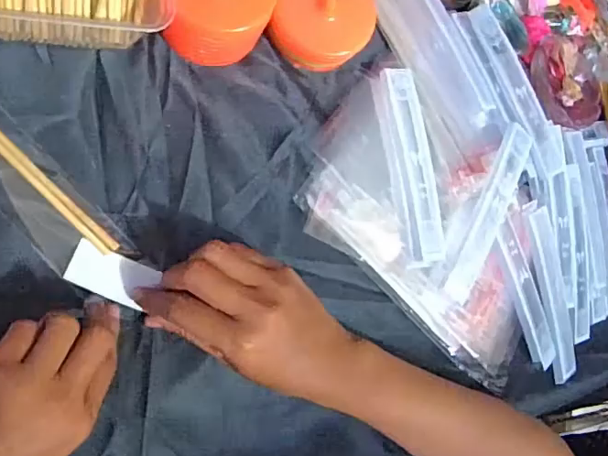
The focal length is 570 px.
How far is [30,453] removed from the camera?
241 millimetres

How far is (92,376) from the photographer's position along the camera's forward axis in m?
0.277

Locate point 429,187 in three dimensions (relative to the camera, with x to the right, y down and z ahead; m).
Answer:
(0.102, -0.028, 0.443)

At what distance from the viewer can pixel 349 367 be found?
341 mm

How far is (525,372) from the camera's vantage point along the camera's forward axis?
46.1cm

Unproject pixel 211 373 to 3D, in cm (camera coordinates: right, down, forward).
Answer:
(-5.4, 9.3, 35.3)

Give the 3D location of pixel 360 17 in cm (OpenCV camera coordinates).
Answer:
(5.0, -15.2, 40.7)

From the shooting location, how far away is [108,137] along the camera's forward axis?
1.168 ft

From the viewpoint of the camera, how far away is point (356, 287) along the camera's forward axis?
41.7 cm

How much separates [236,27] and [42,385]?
0.262m

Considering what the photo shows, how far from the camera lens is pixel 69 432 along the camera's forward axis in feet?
0.847

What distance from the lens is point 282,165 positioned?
404mm

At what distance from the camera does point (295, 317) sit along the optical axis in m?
0.321
